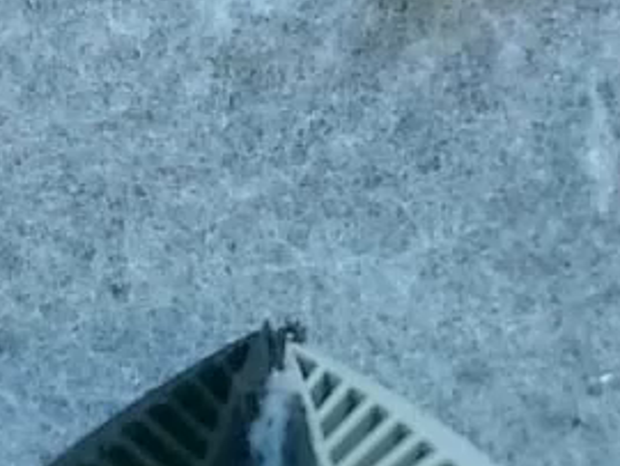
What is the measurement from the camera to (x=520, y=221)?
135 mm

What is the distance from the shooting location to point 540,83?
13.7cm

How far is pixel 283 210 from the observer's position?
5.50 inches

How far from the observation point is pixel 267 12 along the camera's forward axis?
14.2cm

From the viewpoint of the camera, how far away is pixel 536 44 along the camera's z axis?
0.137 metres

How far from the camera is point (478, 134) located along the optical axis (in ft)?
0.450

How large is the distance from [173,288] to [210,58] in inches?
1.26

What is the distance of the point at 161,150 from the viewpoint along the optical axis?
0.142 m

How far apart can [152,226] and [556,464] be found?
6.1 centimetres

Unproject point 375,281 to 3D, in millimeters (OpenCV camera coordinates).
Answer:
(9, 6, 137)

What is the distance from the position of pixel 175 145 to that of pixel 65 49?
21 millimetres

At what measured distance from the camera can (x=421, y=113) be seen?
0.138 m

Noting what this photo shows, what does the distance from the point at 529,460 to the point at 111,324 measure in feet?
0.189

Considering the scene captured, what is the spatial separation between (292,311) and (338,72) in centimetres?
3.3

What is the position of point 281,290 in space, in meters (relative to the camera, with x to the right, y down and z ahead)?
(-0.004, 0.008, 0.139)

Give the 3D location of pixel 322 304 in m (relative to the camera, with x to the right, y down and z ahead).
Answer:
(0.002, 0.009, 0.138)

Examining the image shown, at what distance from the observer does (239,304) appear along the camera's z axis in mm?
139
